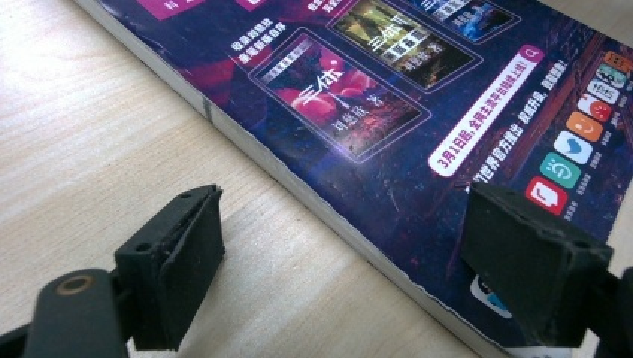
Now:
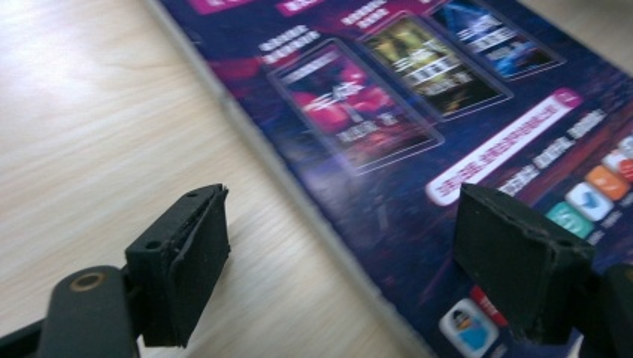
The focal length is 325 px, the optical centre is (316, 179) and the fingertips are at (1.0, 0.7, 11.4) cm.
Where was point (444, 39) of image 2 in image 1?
[408, 12]
